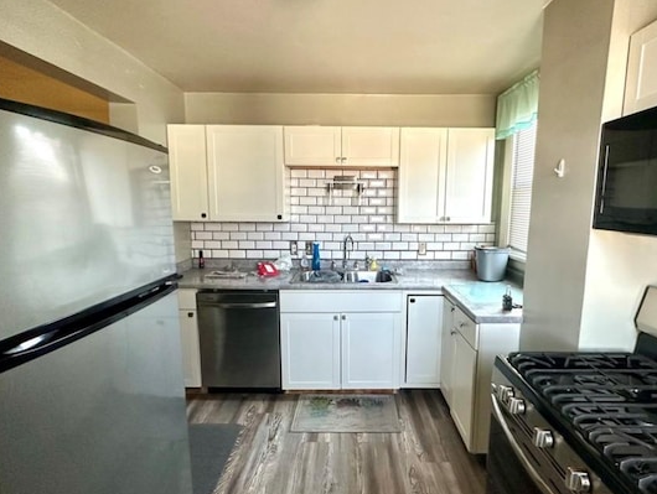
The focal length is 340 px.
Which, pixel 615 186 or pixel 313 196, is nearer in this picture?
pixel 615 186

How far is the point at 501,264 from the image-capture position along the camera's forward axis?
2599 millimetres

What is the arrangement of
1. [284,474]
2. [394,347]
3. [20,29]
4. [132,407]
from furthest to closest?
[394,347] → [284,474] → [20,29] → [132,407]

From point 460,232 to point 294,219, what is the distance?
152 cm

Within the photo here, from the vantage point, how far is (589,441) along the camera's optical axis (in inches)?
29.9

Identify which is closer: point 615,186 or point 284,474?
point 615,186

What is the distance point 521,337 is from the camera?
66.8 inches

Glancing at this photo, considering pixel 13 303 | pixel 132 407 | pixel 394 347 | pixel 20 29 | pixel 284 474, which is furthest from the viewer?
pixel 394 347

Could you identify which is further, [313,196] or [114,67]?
[313,196]

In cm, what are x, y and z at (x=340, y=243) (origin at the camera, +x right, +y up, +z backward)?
(12, 3, -313)

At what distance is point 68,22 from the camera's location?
183cm

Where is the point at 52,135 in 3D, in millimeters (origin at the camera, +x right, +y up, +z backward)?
(-621, 253, -817)

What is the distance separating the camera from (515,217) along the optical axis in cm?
273

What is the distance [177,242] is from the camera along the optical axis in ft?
9.87

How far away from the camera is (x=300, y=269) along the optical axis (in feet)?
10.2

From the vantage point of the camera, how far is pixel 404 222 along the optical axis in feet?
9.39

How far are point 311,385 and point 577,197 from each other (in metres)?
2.26

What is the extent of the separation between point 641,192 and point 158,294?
1582mm

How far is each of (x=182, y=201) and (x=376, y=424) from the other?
7.62 feet

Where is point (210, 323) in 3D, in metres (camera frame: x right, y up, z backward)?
(-0.90, -0.59, -2.70)

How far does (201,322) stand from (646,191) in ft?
8.90

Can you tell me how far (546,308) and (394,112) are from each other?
83.9 inches

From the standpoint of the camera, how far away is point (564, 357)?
118 cm
